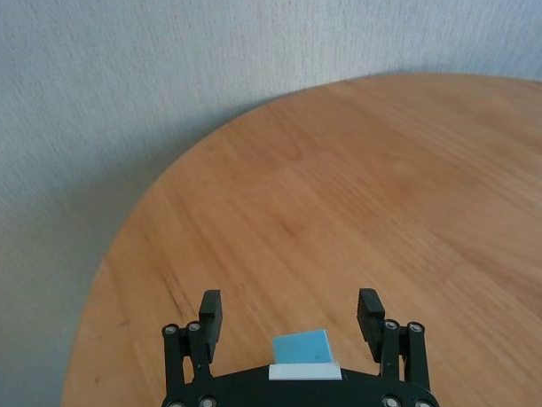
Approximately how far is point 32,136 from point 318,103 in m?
0.326

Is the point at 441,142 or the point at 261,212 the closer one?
the point at 261,212

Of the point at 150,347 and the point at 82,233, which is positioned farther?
the point at 82,233

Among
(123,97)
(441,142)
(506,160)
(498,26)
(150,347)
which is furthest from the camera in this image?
(498,26)

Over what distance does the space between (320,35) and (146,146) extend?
248mm

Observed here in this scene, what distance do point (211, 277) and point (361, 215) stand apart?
0.131m

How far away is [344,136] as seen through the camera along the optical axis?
1.207 ft

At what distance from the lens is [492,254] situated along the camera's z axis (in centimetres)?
25.4

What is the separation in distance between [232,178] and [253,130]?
8.0 cm

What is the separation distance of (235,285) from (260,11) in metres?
0.285

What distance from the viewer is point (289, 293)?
244mm

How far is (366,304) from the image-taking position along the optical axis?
0.154 metres

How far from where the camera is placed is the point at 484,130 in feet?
1.164

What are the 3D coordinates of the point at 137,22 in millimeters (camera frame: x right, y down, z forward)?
(-131, -177, 337)

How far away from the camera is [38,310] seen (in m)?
0.577

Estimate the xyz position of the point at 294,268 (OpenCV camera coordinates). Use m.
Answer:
(0.018, 0.048, 0.258)

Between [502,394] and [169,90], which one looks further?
[169,90]

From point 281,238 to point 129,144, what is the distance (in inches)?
10.01

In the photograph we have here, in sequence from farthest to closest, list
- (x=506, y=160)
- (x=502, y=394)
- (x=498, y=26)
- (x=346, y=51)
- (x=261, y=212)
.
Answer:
(x=498, y=26), (x=346, y=51), (x=506, y=160), (x=261, y=212), (x=502, y=394)

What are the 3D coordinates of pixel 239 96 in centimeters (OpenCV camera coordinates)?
(-3.9, -13.0, 42.4)

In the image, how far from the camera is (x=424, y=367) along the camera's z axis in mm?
123

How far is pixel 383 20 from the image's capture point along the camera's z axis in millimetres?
412

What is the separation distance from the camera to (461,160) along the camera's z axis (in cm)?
32.7
